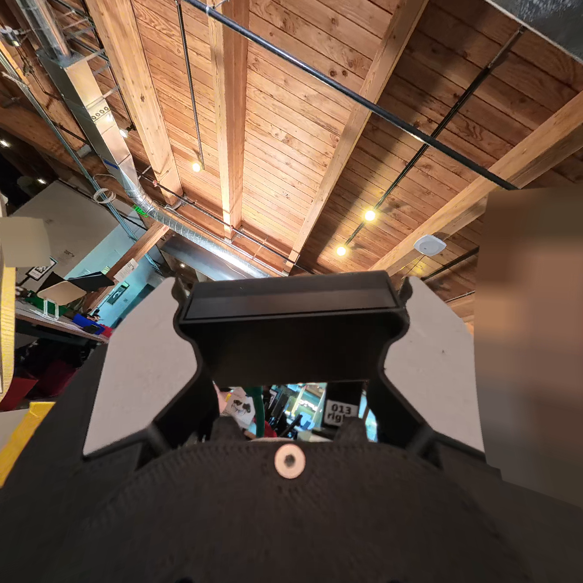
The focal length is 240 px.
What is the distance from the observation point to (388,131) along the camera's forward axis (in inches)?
88.09

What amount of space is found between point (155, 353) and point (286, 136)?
3.198 meters

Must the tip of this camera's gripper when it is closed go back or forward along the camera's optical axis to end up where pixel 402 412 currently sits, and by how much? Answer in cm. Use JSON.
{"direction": "back", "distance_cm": 8.0}

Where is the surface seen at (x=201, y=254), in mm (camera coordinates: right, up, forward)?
(-1776, 725, 4809)

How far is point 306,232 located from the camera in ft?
11.026

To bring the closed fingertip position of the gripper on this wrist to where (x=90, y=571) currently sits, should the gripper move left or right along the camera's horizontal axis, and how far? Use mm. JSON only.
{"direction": "left", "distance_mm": 31}

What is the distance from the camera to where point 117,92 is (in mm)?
3325

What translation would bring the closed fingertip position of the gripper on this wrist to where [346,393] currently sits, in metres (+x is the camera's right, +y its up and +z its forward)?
(0.067, -0.137, 0.161)

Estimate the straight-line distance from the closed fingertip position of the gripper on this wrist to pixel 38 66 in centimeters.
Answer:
455.8

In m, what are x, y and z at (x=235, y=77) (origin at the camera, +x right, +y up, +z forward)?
(-0.518, 1.978, 2.261)

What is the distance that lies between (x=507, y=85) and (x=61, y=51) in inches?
147.74

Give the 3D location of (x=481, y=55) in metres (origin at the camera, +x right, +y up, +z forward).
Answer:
(1.259, 1.565, 1.624)

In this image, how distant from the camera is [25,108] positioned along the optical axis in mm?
4638

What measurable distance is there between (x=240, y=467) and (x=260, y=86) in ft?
10.350

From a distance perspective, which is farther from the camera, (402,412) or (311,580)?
(402,412)

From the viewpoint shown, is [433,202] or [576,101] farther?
[433,202]

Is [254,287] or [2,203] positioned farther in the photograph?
[2,203]

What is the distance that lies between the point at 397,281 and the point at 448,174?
1.809m

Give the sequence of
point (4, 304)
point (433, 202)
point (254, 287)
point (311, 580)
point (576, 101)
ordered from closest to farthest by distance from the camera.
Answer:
point (311, 580)
point (254, 287)
point (4, 304)
point (576, 101)
point (433, 202)

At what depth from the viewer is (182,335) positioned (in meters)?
0.085

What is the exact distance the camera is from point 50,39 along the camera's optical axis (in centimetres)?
216.5

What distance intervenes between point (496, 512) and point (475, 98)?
2.650 meters

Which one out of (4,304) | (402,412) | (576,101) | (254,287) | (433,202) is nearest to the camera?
(402,412)

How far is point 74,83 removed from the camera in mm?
2413

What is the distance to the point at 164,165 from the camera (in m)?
3.813

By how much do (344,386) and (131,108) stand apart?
4.010 m

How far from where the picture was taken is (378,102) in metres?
2.089
